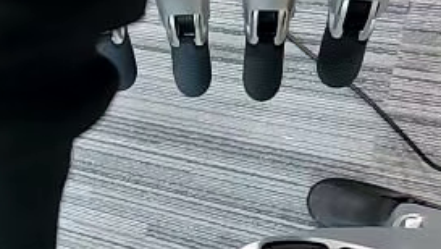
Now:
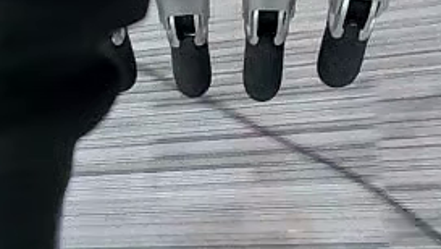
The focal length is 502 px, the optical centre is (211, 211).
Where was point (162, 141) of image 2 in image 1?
hidden
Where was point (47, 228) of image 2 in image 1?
on the gripper
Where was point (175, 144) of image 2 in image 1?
hidden
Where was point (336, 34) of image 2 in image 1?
on the gripper
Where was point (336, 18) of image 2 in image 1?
on the gripper
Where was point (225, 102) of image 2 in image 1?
out of view
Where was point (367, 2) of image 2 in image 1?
on the gripper
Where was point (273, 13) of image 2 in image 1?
on the gripper
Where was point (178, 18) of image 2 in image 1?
on the gripper
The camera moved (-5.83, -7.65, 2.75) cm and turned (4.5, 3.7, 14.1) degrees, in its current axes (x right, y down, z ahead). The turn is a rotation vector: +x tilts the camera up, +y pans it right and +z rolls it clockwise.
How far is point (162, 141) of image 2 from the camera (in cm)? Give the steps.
In image 1: hidden, so can't triangulate
Depth ≈ 60.0 cm
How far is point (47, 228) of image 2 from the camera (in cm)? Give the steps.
In image 1: it moves with the camera, so can't triangulate
Depth ≈ 6.8 cm
